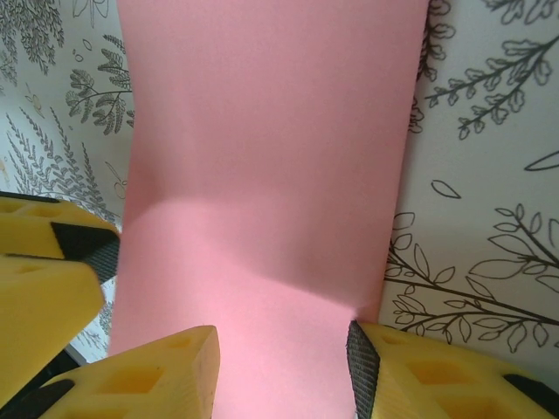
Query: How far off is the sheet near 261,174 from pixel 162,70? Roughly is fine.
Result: 46 millimetres
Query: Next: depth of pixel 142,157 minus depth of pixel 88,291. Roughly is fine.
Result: 31 millimetres
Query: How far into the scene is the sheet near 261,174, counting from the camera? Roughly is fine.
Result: 91 millimetres
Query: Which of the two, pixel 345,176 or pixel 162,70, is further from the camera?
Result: pixel 162,70
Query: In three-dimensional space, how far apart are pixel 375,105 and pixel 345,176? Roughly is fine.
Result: 17 millimetres
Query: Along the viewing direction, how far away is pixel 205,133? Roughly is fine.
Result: 99 millimetres
